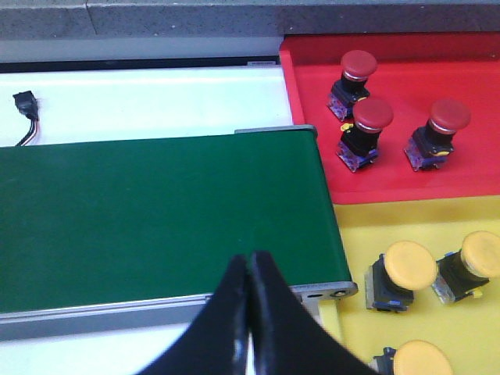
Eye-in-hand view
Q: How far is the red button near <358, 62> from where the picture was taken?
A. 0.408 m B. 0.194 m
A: A.
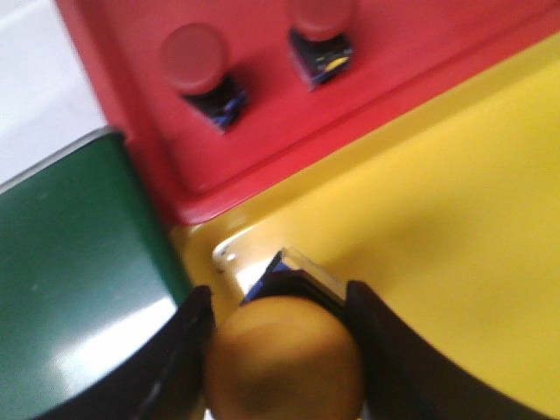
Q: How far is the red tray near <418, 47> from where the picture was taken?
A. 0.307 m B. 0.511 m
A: A.
